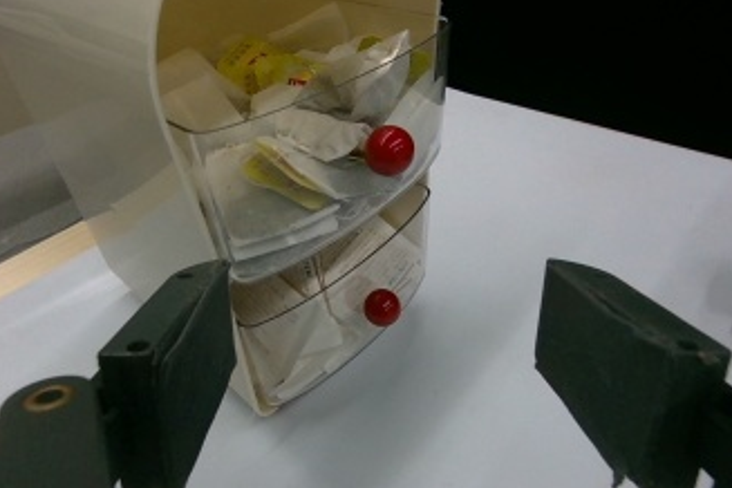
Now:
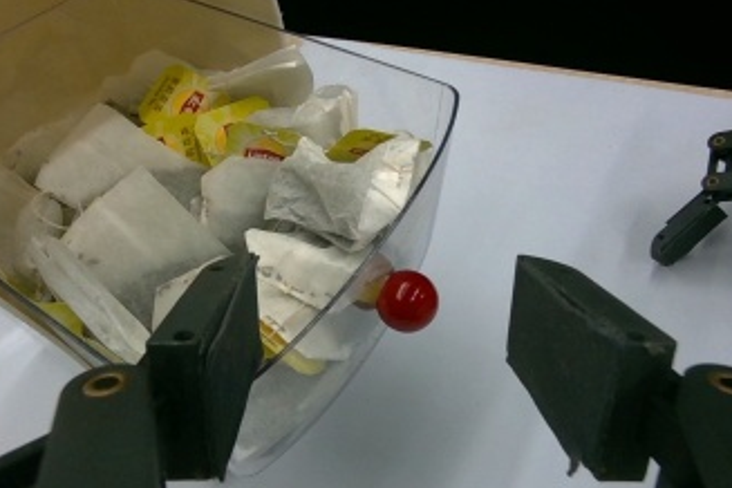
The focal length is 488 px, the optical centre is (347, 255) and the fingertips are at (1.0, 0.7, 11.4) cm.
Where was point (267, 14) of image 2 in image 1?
[423, 4]
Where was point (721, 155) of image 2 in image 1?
out of view
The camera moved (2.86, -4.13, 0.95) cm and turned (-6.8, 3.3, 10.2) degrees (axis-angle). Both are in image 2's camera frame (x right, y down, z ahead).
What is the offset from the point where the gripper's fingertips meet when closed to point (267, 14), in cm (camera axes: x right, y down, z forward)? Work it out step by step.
Match in image 1: (423, 4)
Lens distortion: small
With the camera's turn undone = (423, 4) rotated by (6.8, -3.3, -10.2) degrees = (345, -81)
Parallax in y = -81 - 14 = -95 px
Pixels from centre = -81 - 255 = -336 px
Depth = (focal length · move down - pixels from centre · move ahead) / parallax = (488 · (-4.13) - (-336) · 0.95) / (-95) = (-2015.44 - (-319.2)) / (-95) = -1696.24 / (-95) = 17.9 cm
Right of the camera = (x - centre x) · depth / focal length = (267 - 347) · 17.9 / 488 = -2.9 cm
Down from the camera = (y - centre y) · depth / focal length = (14 - 255) · 17.9 / 488 = -8.8 cm
From the fingertips = (right, down, depth) - fingertips = (-2.9, -8.8, 17.9) - (1.0, 0.7, 11.4) = (-3.9, -9.5, 6.5) cm
Between the fingers? no
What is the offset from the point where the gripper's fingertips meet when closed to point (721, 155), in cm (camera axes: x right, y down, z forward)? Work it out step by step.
Match in image 1: out of view, so can't triangulate
Estimated depth ≈ 25.6 cm
Right of the camera ≈ 19.9 cm
Down from the camera ≈ -5.3 cm
From the fingertips = (right, down, depth) - fingertips = (19.9, -5.3, 25.6) - (1.0, 0.7, 11.4) = (18.9, -6.0, 14.2) cm
Between the fingers? no
